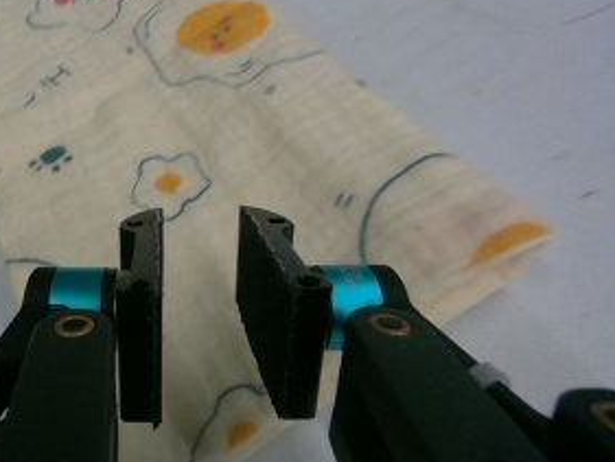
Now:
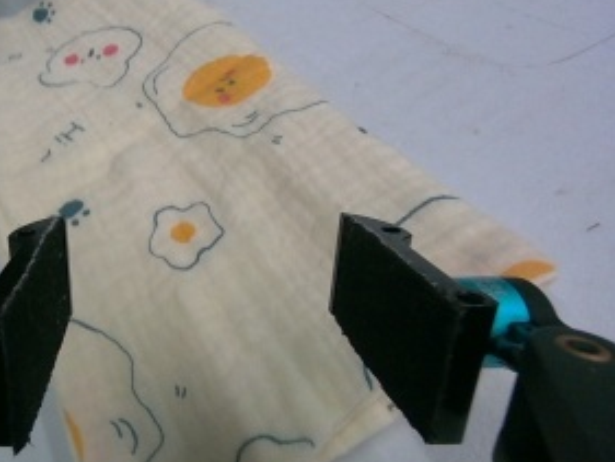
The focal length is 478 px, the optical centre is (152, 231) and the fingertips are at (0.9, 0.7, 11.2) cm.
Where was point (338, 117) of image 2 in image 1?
[335, 68]
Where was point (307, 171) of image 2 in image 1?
[300, 124]
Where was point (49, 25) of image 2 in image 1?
out of view
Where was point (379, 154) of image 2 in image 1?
[376, 108]
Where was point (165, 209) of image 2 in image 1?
[150, 158]
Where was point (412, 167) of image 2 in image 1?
[410, 123]
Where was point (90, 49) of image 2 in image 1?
out of view
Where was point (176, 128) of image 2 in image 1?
[166, 75]
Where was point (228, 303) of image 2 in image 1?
[211, 255]
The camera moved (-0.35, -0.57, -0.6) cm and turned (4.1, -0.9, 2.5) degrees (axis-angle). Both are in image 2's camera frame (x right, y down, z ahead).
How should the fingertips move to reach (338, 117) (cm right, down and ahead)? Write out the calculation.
In image 1: (335, 68)
Lens distortion: small
Without the rotation = (335, 68) rotated by (-4.1, 0.9, -2.5) degrees = (333, 97)
Parallax in y = 97 − 117 = -20 px
Pixels from centre = 97 − 231 = -134 px
Depth = (focal length × move down − pixels from centre × move ahead) ÷ parallax = (478 × (-0.57) − (-134) × (-0.6)) ÷ (-20) = (-272.46 − 80.4) ÷ (-20) = -352.86 ÷ (-20) = 17.6 cm
Right of the camera = (x − centre x) × depth ÷ focal length = (338 − 152) × 17.6 ÷ 478 = 6.8 cm
Down from the camera = (y − centre y) × depth ÷ focal length = (117 − 231) × 17.6 ÷ 478 = -4.2 cm
Offset = (right, down, depth) − fingertips = (6.8, -4.2, 17.6) − (0.9, 0.7, 11.2) = (5.9, -4.9, 6.4) cm
Between the fingers? no
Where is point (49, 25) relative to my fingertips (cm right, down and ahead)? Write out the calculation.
In image 1: out of view, so can't triangulate
Depth ≈ 28.2 cm
Right of the camera ≈ -6.2 cm
Down from the camera ≈ -12.3 cm
Offset = (right, down, depth) − fingertips = (-6.2, -12.3, 28.2) − (0.9, 0.7, 11.2) = (-7.1, -13.0, 17.0) cm
Between the fingers? no
